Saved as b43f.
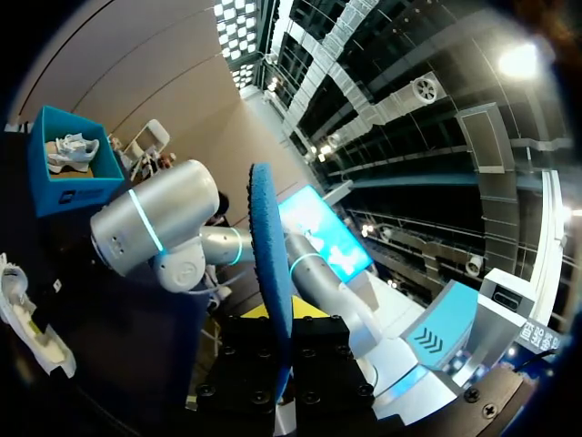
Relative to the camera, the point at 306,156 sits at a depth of 8.07 metres.
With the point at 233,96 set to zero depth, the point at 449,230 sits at 2.14 metres.
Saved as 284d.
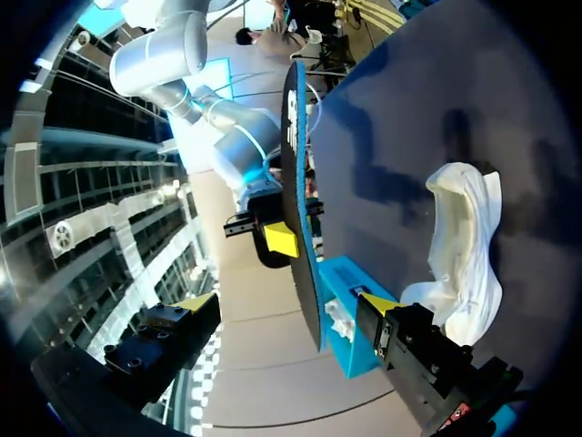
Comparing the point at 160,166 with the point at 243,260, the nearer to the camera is the point at 243,260.
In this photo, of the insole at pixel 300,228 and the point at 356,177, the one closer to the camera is the insole at pixel 300,228.
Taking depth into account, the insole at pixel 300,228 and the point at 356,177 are 0.51 metres apart.
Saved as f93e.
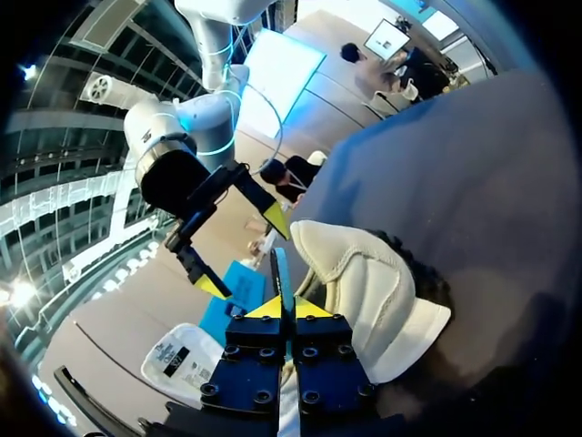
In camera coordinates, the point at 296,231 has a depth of 0.11 metres.
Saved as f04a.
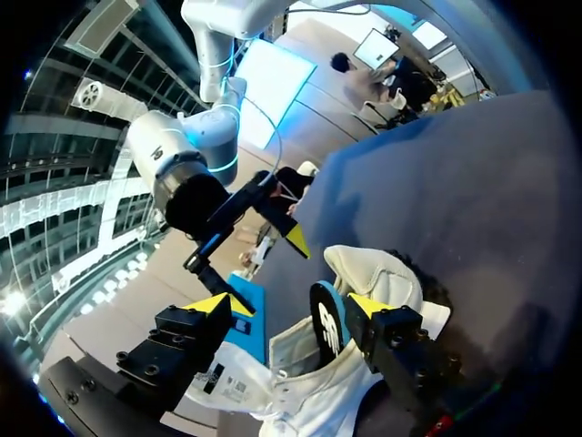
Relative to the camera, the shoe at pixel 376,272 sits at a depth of 0.12 metres.
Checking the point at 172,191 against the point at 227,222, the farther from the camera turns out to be the point at 227,222.
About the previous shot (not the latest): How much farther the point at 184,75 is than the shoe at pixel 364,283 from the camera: 3.44 metres.
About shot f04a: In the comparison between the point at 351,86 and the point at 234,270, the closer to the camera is the point at 351,86.
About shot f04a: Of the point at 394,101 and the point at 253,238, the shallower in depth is the point at 394,101.
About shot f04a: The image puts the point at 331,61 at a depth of 1.49 metres.
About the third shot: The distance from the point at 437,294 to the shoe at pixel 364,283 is 0.08 metres.
